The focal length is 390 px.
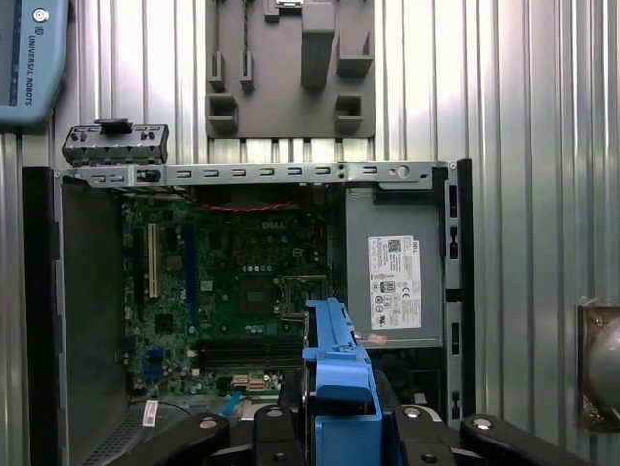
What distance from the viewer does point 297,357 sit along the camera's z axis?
0.46 meters

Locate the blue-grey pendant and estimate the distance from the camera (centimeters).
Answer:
(25, 67), 44.4 centimeters

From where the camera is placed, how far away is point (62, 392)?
0.31 metres

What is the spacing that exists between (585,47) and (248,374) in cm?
58.7

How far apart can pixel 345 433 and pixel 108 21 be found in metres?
0.56

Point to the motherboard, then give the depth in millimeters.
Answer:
[242,282], 461 millimeters

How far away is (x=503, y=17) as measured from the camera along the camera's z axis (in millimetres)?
490

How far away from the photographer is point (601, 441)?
1.585ft

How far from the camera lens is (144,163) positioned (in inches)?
14.00

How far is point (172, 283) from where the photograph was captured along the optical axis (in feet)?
1.51

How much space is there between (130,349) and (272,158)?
28.7cm

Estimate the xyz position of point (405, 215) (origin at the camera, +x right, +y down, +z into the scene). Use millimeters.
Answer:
(80, -14, 324)

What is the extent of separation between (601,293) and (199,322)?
1.657 feet

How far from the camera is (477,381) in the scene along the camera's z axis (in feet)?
1.59

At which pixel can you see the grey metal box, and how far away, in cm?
(368, 208), 32.4 cm

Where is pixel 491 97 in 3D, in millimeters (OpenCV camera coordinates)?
(230, -171, 489)

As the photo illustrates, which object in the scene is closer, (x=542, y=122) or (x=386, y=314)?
(x=386, y=314)

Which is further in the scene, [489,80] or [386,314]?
[489,80]

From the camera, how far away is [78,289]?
34.0 centimetres

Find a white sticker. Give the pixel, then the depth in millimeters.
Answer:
(394, 282), 323 millimeters

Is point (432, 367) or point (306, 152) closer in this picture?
point (432, 367)
